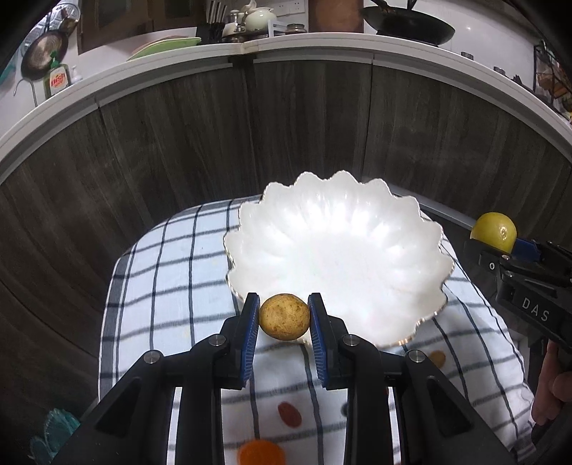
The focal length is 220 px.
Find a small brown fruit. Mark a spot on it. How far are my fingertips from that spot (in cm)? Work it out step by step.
Where the fingertips would meet: at (282, 300), depth: about 13.1 cm
Small brown fruit: at (284, 316), depth: about 10.1 cm
Forward = object depth - fingertip depth = 10.1 - 13.1 = -3.0 cm
Right of the fingertips: about 0.1 cm
Down from the fingertips: about 0.0 cm
Distance = sqrt(forward^2 + right^2 + down^2) = sqrt((-3.0)^2 + 0.1^2 + 0.0^2) = 3.0 cm
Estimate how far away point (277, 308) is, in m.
0.104
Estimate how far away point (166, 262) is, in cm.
31.4
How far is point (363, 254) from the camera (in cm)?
30.6
